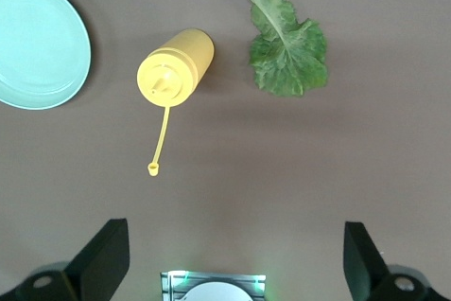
Measuring horizontal pixel position from the image's left edge, is the yellow bottle at pixel column 170, row 73 nearer to that edge than the leaf?
A. no B. yes
Answer: B. yes
Would sliding the yellow bottle at pixel column 170, row 73 leftward in the image start closing the horizontal gap to the leaf?
A. yes B. no
Answer: B. no
